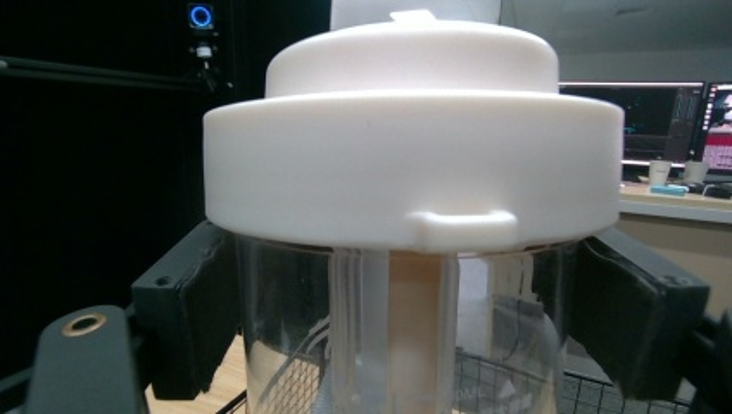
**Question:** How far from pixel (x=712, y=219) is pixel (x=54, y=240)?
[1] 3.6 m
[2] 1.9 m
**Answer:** 2

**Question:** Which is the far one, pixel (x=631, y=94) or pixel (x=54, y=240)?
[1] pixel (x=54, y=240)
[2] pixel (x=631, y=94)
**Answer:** 2

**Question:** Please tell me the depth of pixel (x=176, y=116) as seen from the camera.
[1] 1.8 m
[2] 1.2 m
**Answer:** 2

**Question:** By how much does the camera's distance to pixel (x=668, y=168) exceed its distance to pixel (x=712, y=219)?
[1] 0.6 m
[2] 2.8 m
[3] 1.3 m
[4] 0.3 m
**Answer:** 4

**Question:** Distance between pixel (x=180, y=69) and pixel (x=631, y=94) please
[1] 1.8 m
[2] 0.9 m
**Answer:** 1

